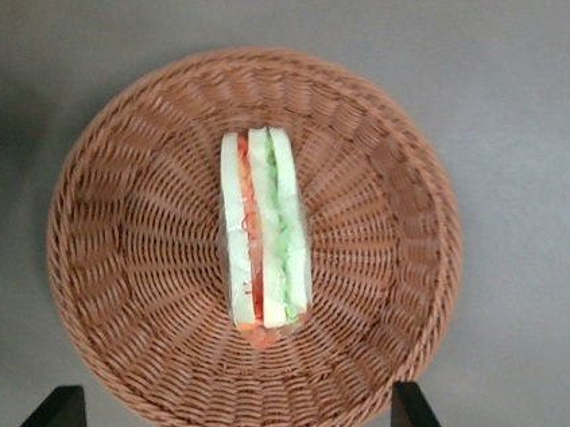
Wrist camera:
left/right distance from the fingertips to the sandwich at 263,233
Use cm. Left: 1.7 cm.
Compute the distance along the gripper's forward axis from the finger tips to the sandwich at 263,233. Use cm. About 16.7 cm.
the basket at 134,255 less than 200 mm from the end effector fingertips Nope.
